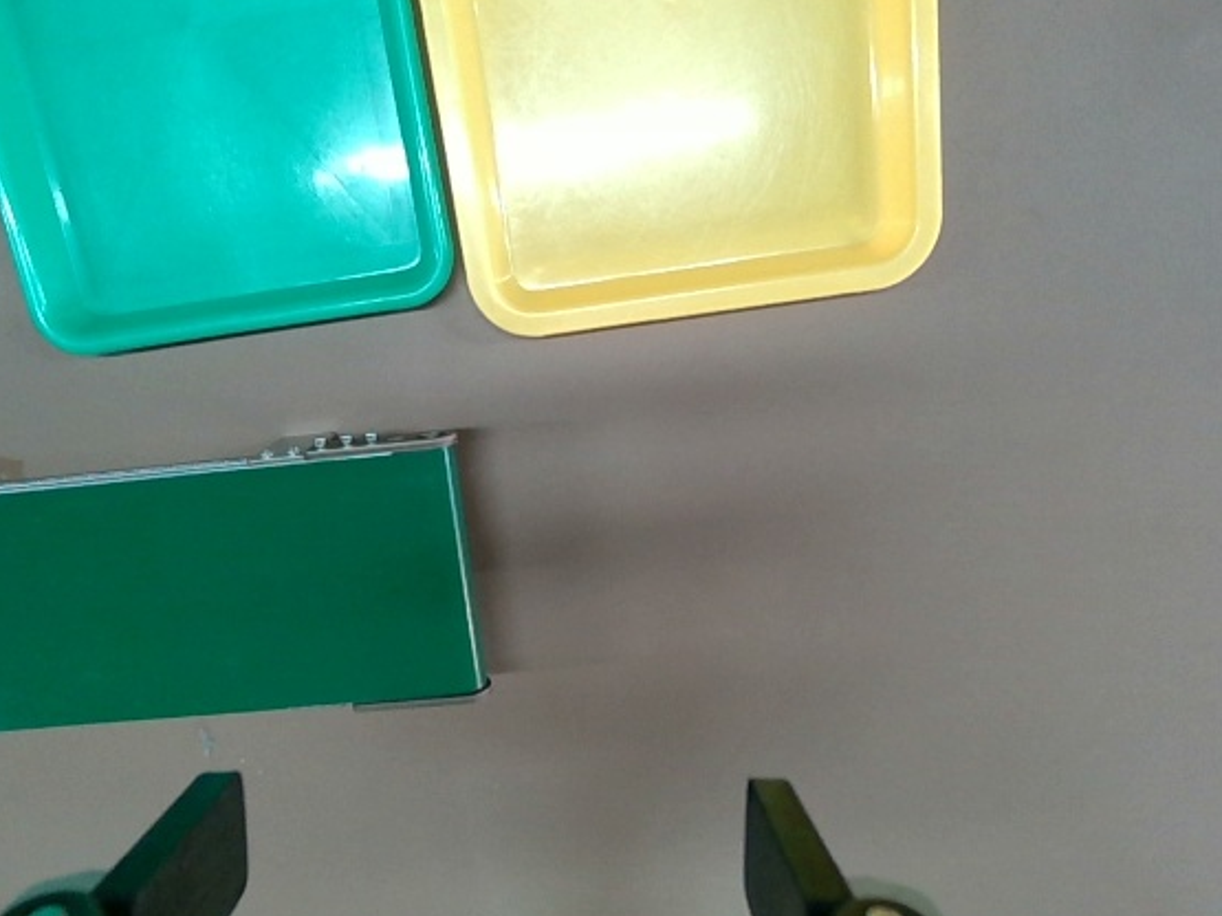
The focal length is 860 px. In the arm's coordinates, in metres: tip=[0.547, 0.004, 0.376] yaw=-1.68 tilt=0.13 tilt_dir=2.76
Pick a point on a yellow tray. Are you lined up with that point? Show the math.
Yellow tray: pixel (683, 135)
Where the gripper would land: (557, 440)
Gap right in the picture ≈ 0.075 m
Gap up in the picture ≈ 0.177 m
Picture right, in the arm's axes = (cos(yaw), sin(yaw)) = (cos(-1.68), sin(-1.68)) = (-0.109, -0.994)
Picture up, in the arm's axes = (-sin(yaw), cos(yaw)) = (0.994, -0.109)
Move = gap right * picture right + gap up * picture up = 0.075 * (-0.109, -0.994) + 0.177 * (0.994, -0.109) = (0.168, -0.094) m
Target = tip + move = (0.547, 0.004) + (0.168, -0.094) = (0.715, -0.090) m
Distance to move = sqrt(0.168^2 + (-0.094)^2) = 0.193 m
Lined up (within 0.02 m)? 0.193 >= 0.02, so no
